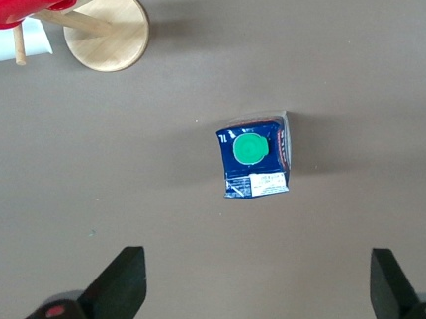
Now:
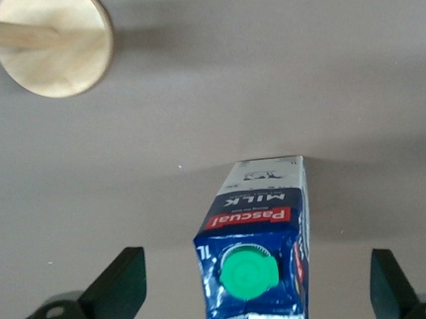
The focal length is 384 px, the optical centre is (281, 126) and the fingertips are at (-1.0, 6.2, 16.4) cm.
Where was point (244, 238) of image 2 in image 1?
[247, 131]
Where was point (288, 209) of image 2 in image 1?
[274, 118]
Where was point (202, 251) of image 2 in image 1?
[221, 138]
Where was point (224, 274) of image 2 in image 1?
[236, 149]
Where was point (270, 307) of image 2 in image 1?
[263, 169]
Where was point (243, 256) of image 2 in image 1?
[247, 137]
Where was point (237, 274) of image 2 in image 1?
[243, 148]
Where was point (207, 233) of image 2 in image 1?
[224, 129]
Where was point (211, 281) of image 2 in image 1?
[227, 156]
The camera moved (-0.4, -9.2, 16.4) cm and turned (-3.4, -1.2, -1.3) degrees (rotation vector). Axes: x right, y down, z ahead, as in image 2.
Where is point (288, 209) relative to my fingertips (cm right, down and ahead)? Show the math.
In image 1: (274, 118)
Lens distortion: small
With the camera's turn undone = (274, 118) rotated by (3.4, 1.2, 1.3) degrees = (282, 95)
Shift in y = 95 − 209 = -114 px
Pixels from centre = 95 − 126 = -31 px
Depth = (focal length × move down − pixels from centre × move ahead) / shift = (384 × (-9.2) − (-31) × 16.4) / (-114) = (-3532.8 − (-508.4)) / (-114) = -3024.4 / (-114) = 26.5 cm
Right of the camera = (x − centre x) × depth / focal length = (288 − 281) × 26.5 / 384 = 0.5 cm
Down from the camera = (y − centre y) × depth / focal length = (209 − 126) × 26.5 / 384 = 5.7 cm
Offset = (right, down, depth) − fingertips = (0.5, 5.7, 26.5) − (-1.0, 6.2, 16.4) = (1.5, -0.5, 10.1) cm
Between the fingers? no
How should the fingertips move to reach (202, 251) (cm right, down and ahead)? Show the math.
In image 1: (221, 138)
Lens distortion: small
With the camera's turn undone = (221, 138) rotated by (3.4, 1.2, 1.3) degrees = (229, 114)
Shift in y = 114 − 251 = -137 px
Pixels from centre = 114 − 126 = -12 px
Depth = (focal length × move down − pixels from centre × move ahead) / shift = (384 × (-9.2) − (-12) × 16.4) / (-137) = (-3532.8 − (-196.8)) / (-137) = -3336 / (-137) = 24.4 cm
Right of the camera = (x − centre x) × depth / focal length = (202 − 281) × 24.4 / 384 = -5.0 cm
Down from the camera = (y − centre y) × depth / focal length = (251 − 126) × 24.4 / 384 = 7.9 cm
Offset = (right, down, depth) − fingertips = (-5.0, 7.9, 24.4) − (-1.0, 6.2, 16.4) = (-4.0, 1.7, 8.0) cm
Between the fingers? no
